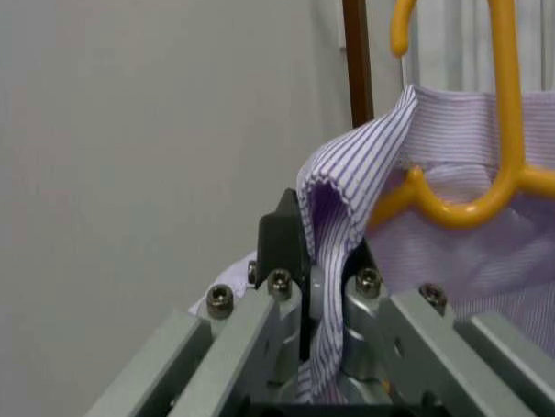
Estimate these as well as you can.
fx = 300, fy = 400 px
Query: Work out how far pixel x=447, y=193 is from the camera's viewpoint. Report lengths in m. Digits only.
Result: 0.164
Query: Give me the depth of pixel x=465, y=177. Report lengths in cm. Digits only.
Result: 16.4
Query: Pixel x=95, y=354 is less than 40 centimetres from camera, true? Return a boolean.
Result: False
